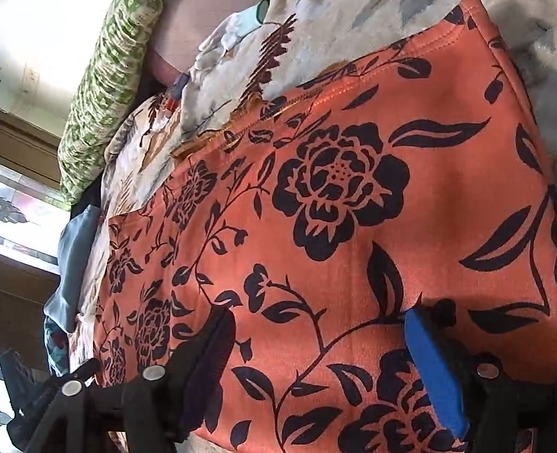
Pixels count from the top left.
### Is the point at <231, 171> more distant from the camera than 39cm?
nope

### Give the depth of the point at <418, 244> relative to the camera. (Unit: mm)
approx. 113mm

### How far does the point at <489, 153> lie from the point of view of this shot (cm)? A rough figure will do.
approx. 10cm

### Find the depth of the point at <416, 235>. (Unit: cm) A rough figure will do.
approx. 11cm

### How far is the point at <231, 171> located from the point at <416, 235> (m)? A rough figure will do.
approx. 0.17m

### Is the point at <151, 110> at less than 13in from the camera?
nope

